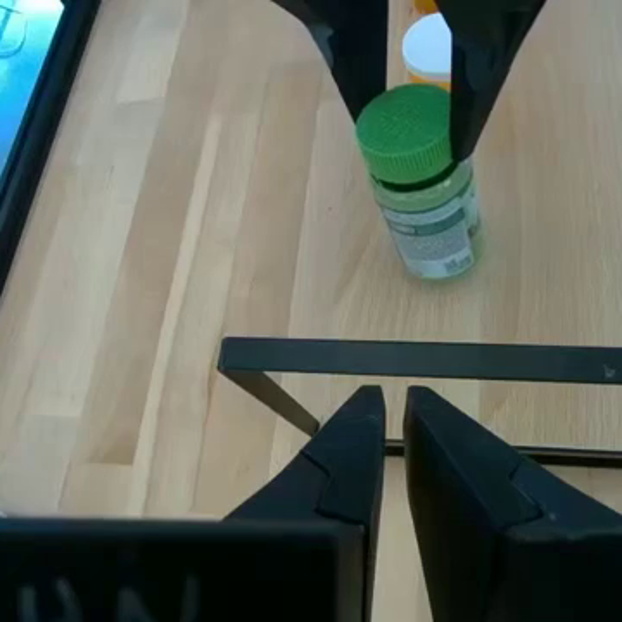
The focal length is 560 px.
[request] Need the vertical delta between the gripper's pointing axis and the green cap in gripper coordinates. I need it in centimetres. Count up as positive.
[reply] 5.5
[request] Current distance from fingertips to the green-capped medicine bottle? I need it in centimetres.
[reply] 15.6
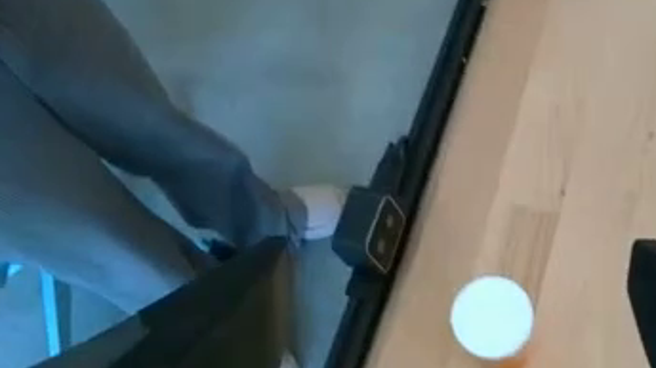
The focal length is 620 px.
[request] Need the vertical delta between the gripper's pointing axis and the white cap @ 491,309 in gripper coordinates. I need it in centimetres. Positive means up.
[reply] -14.1
